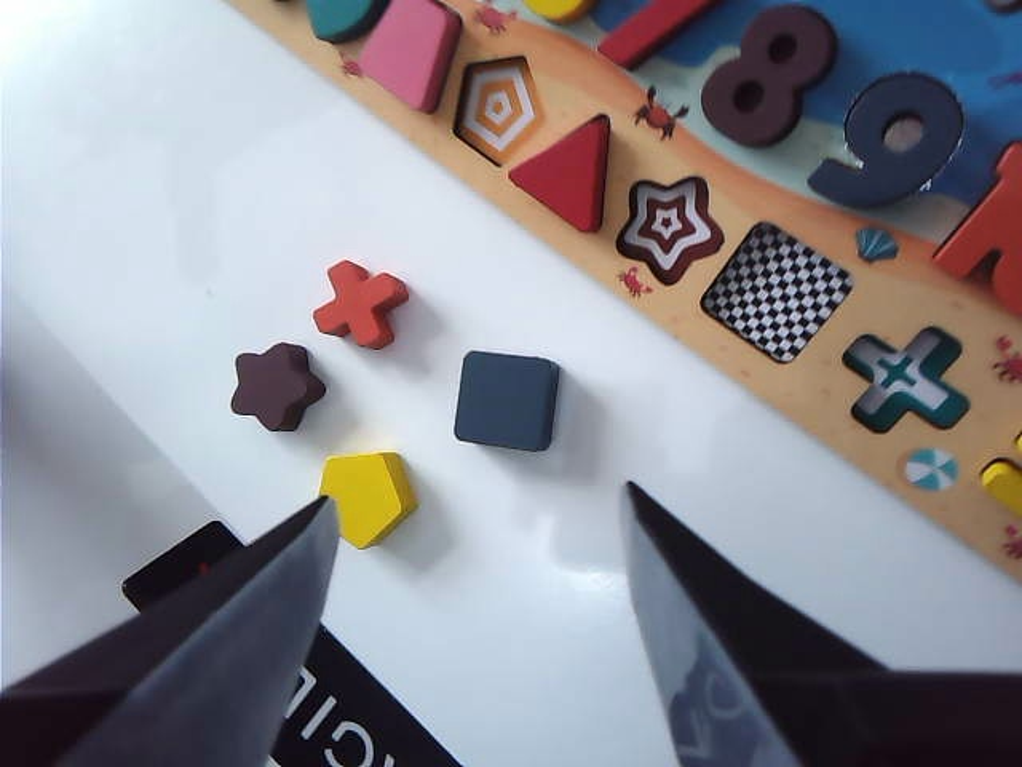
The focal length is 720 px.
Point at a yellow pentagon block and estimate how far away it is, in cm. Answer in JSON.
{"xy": [369, 497], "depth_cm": 26.7}
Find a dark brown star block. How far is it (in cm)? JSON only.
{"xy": [275, 385], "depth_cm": 28.1}
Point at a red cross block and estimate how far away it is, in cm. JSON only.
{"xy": [363, 306], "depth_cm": 27.3}
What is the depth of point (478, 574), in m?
0.272
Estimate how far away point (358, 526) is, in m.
0.267
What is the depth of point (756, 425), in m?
0.241
